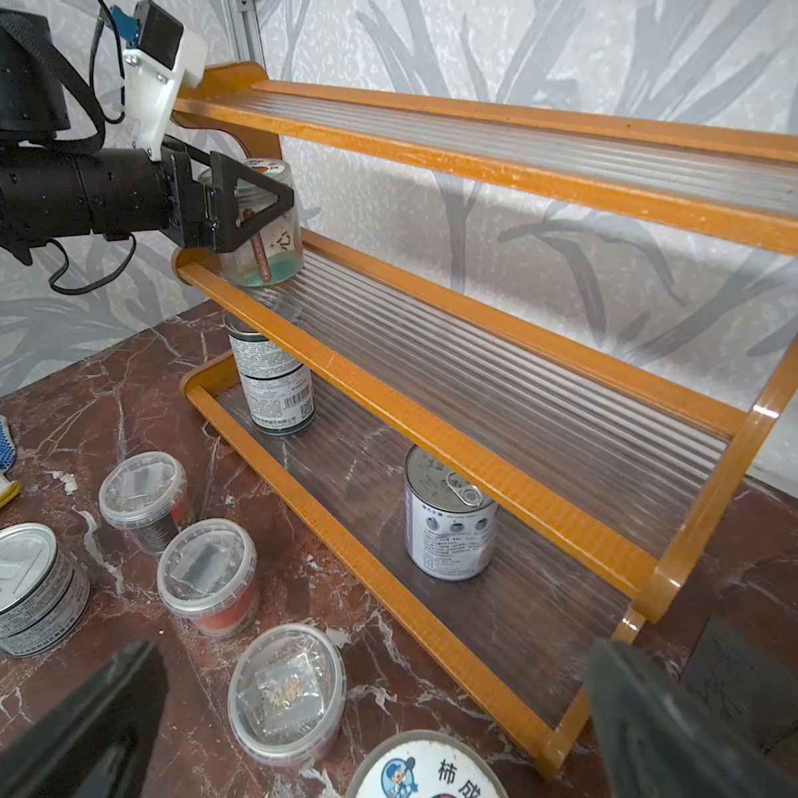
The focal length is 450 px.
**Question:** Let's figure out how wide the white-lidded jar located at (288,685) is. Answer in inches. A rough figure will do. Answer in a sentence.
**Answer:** The real width of the white-lidded jar located at (288,685) is roughly 3 in.

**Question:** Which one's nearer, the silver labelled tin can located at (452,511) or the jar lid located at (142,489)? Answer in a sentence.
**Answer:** Of the silver labelled tin can located at (452,511) and the jar lid located at (142,489), the camera is closer to the silver labelled tin can.

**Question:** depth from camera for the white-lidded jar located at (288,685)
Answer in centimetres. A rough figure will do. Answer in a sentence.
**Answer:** Relative to the camera, the white-lidded jar located at (288,685) sits at a depth of 27 cm.

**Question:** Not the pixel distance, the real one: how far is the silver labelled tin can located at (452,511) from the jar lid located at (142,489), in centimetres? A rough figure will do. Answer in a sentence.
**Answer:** The 3D distance between the silver labelled tin can located at (452,511) and the jar lid located at (142,489) comes to 27 cm.

